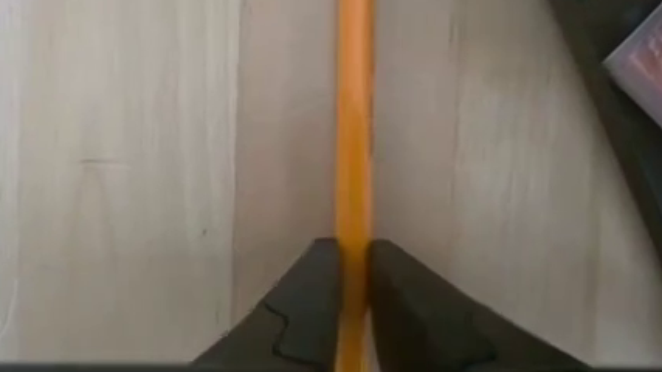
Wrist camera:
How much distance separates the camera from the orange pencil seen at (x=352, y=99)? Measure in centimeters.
10.4 cm
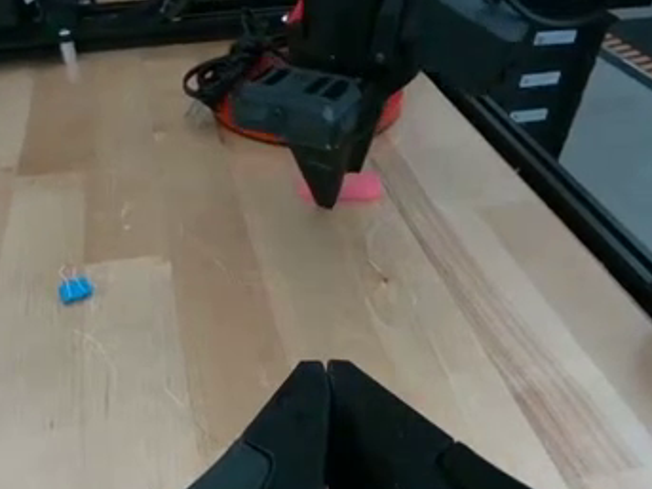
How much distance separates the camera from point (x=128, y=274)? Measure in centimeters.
32.9 cm
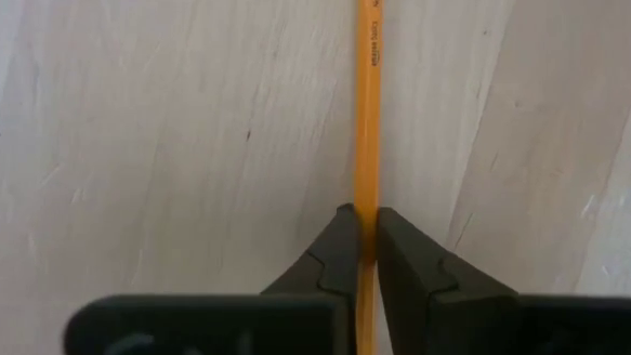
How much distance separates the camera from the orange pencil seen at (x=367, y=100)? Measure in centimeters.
9.8 cm
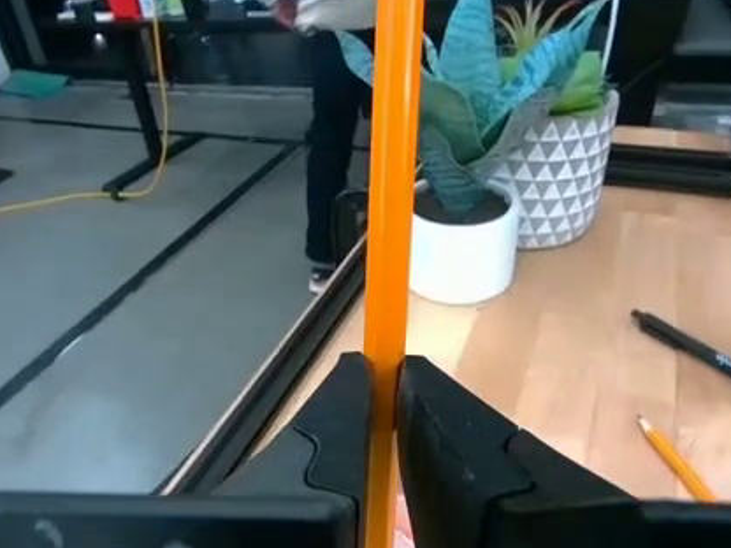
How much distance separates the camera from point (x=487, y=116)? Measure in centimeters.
43.5 cm
